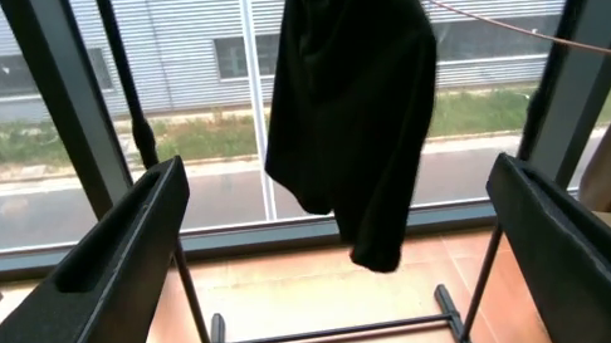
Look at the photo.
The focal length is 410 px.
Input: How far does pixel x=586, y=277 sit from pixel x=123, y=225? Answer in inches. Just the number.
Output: 6.8
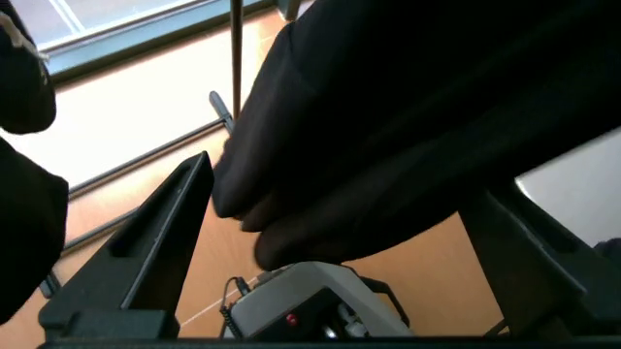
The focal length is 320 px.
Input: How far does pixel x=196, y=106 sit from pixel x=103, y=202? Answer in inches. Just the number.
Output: 18.2
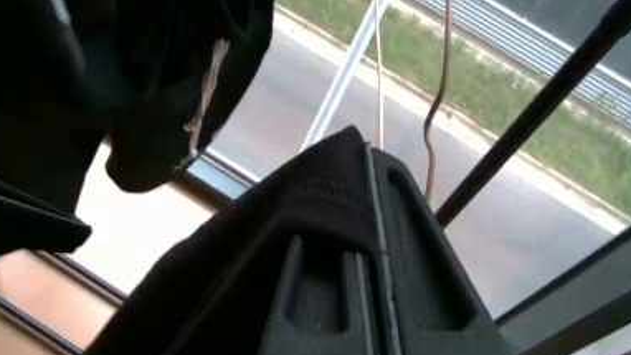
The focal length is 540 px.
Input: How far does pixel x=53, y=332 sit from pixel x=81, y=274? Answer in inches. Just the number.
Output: 5.8
